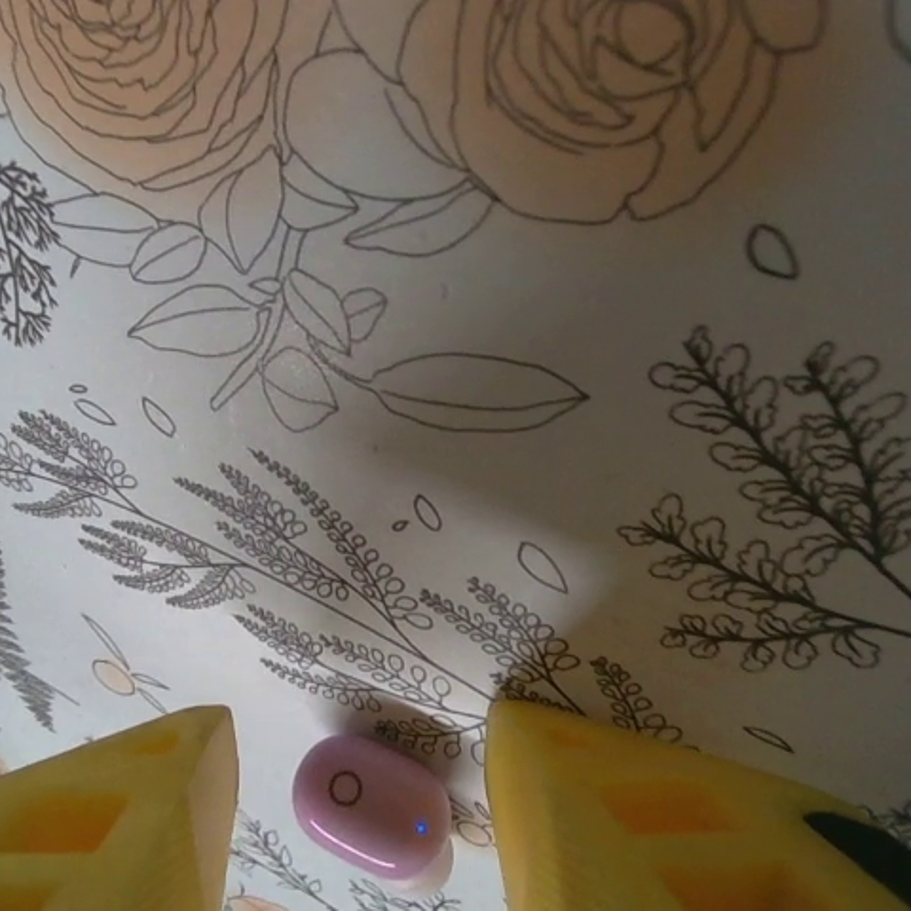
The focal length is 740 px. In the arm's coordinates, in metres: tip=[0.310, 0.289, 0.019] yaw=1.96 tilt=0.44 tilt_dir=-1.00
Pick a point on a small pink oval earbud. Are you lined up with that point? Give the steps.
Small pink oval earbud: pixel (371, 805)
Going straight down, the gripper lands at: (366, 730)
Offset right in the picture: about 0.004 m
Offset up in the picture: about -0.007 m
Picture right, in the arm's axes = (cos(yaw), sin(yaw)) = (cos(1.96), sin(1.96)) = (-0.379, 0.925)
Picture up, in the arm's axes = (-sin(yaw), cos(yaw)) = (-0.925, -0.379)
Move = offset right * picture right + offset up * picture up = 0.004 * (-0.379, 0.925) + (-0.007) * (-0.925, -0.379) = (0.005, 0.006) m
Target = tip + move = (0.310, 0.289) + (0.005, 0.006) = (0.315, 0.295) m
Length of the move = sqrt(0.005^2 + 0.006^2) = 0.008 m
Lined up (within 0.02 m)? 0.008 < 0.02, so yes
